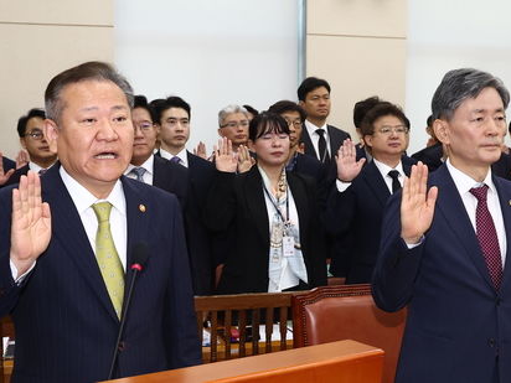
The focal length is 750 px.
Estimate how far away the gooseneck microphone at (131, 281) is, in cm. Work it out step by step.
Opposite edges: (143, 243), (110, 379)
Actual span across the line of sight ≈ 27.6 cm
Span in the image = √((143 - 110)² + (379 - 243)²) = 140 px
Depth = focal length · actual span / span in the image = 750 · 27.6 / 140 = 147.9 cm
